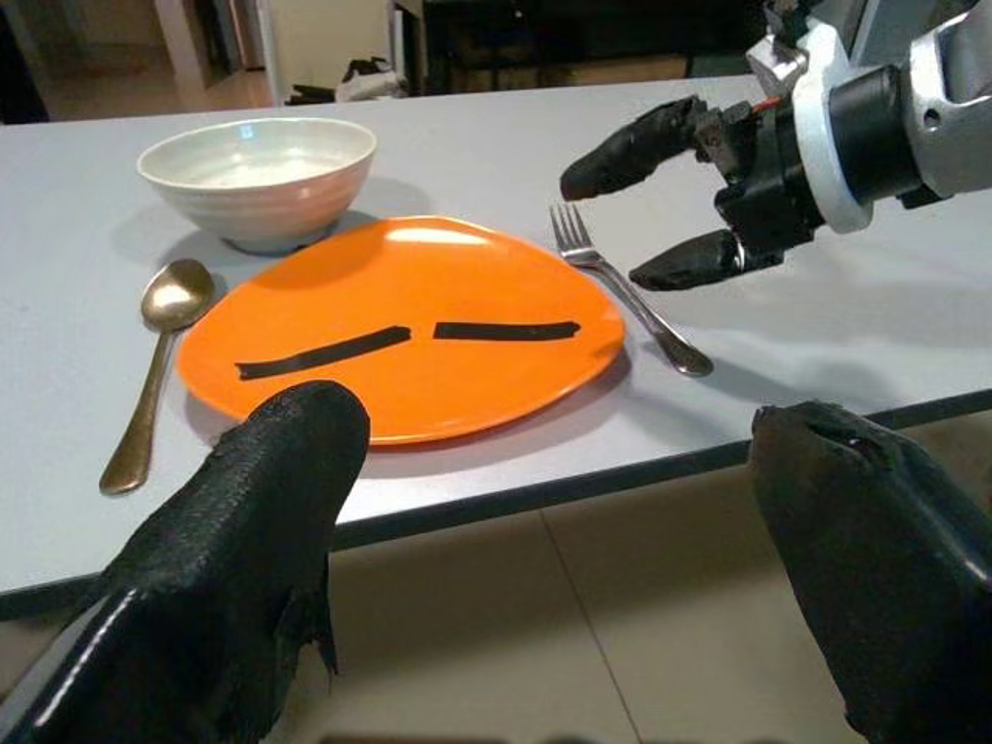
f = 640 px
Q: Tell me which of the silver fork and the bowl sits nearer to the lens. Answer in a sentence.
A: That would be the bowl.
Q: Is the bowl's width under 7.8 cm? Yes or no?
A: No.
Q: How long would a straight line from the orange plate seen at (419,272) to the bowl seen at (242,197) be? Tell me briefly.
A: Looks like 11.1 cm.
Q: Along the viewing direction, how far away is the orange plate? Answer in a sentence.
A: It's 40.4 cm away.
